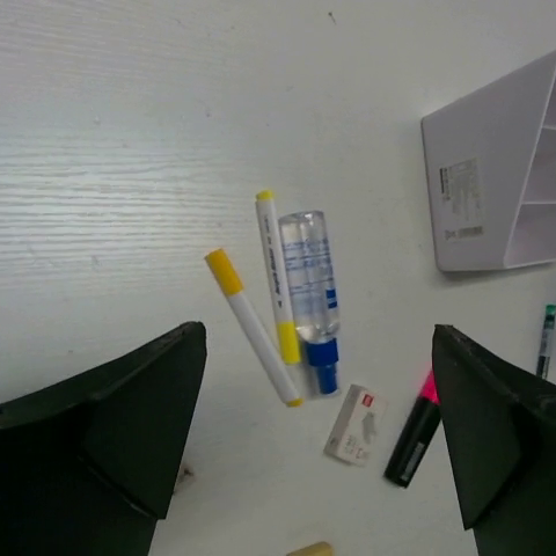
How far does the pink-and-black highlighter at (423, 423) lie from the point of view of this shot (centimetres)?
38.0
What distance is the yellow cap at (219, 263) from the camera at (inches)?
11.8
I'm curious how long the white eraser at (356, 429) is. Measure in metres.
0.053
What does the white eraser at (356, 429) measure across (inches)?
1.3
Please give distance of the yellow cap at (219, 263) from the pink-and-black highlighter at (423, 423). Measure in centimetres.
21.5
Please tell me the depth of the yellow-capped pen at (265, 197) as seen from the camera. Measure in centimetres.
31.7
